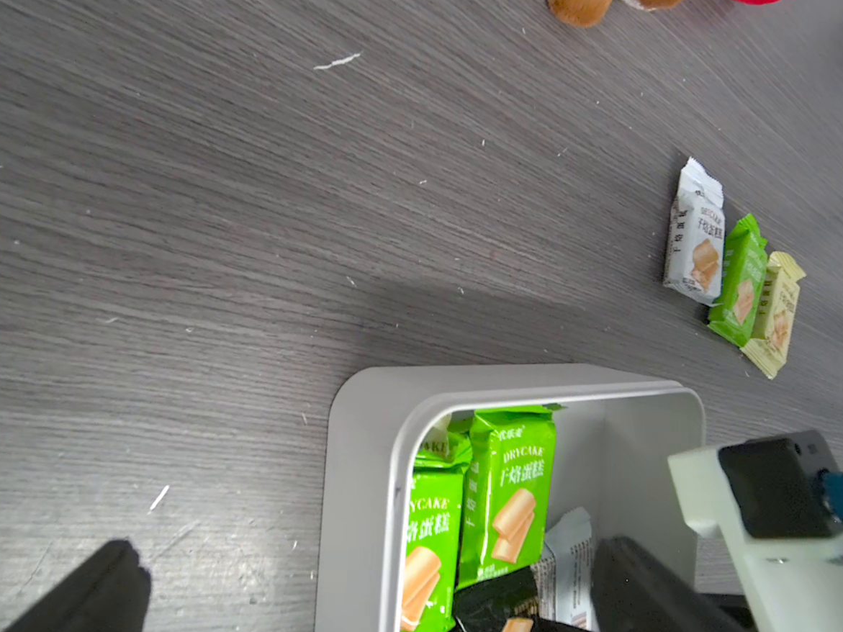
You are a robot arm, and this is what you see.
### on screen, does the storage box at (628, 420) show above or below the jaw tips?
above

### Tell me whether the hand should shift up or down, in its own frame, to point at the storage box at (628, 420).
down

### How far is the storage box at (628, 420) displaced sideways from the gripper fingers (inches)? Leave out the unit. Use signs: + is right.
+6.3

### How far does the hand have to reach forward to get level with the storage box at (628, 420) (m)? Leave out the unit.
0.158

